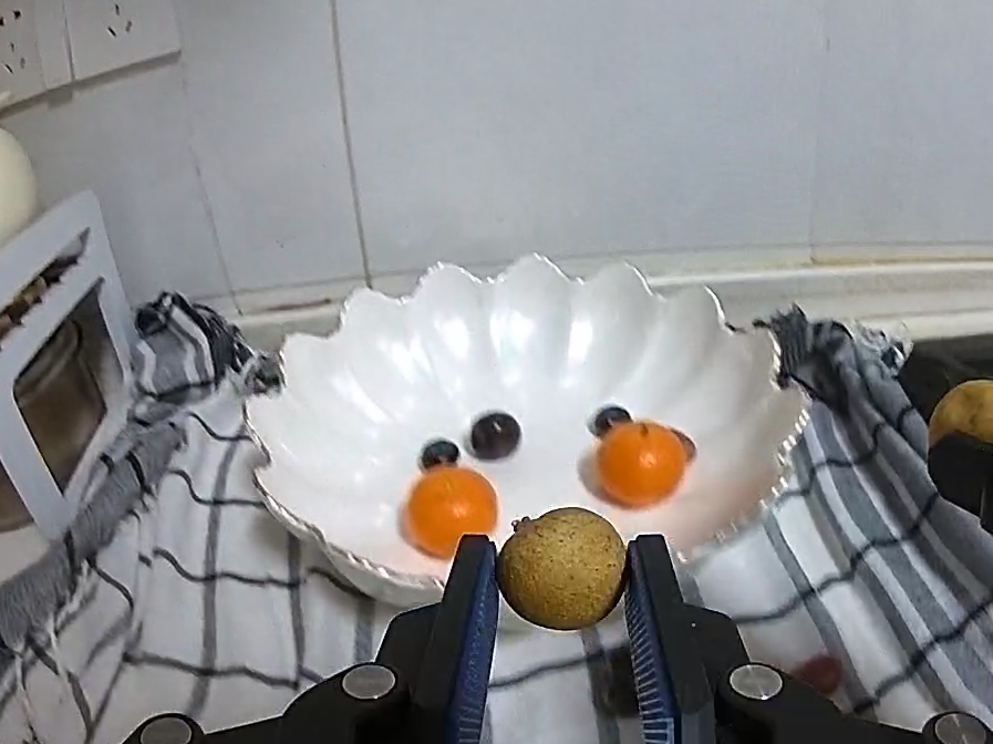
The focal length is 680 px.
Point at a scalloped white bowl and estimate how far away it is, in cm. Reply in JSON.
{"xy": [523, 336], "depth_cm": 45.6}
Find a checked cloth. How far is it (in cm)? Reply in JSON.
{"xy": [215, 603], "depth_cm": 30.1}
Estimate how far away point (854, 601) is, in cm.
29.7
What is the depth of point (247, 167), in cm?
41.4
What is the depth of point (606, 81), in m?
0.420
